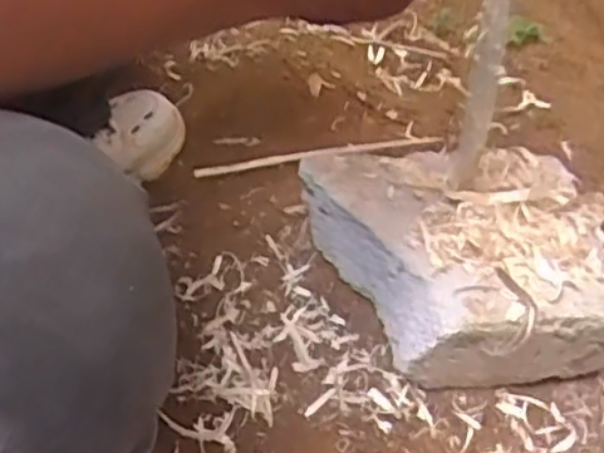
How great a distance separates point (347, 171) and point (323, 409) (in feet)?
0.648

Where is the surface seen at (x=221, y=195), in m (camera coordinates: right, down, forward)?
(-0.080, -0.031, 0.788)

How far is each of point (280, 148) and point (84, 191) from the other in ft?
1.858

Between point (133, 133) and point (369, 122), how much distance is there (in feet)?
0.877

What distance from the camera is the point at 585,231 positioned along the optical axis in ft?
2.005

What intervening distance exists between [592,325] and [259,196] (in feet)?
1.128

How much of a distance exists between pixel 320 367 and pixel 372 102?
39.4 cm

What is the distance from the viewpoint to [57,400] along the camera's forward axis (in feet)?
0.774

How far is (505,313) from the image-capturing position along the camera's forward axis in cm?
54.8

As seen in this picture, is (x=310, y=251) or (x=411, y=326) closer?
(x=411, y=326)

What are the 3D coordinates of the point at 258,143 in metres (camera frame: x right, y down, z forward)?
(-0.046, -0.086, 0.822)

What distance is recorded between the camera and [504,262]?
22.74 inches

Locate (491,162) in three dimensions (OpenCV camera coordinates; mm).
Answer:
(158, -53, 665)

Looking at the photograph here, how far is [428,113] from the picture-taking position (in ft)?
3.091

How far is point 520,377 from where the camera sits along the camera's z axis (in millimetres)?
582

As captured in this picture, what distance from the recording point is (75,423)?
243mm

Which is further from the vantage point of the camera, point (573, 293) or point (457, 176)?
point (457, 176)

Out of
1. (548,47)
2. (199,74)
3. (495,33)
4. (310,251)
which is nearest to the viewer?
(495,33)

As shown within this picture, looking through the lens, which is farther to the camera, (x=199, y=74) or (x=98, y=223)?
(x=199, y=74)

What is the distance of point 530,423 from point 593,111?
0.576 metres

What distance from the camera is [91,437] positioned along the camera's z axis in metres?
0.250

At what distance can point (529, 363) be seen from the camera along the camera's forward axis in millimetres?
569

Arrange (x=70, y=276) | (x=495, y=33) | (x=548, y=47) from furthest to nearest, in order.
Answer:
(x=548, y=47), (x=495, y=33), (x=70, y=276)
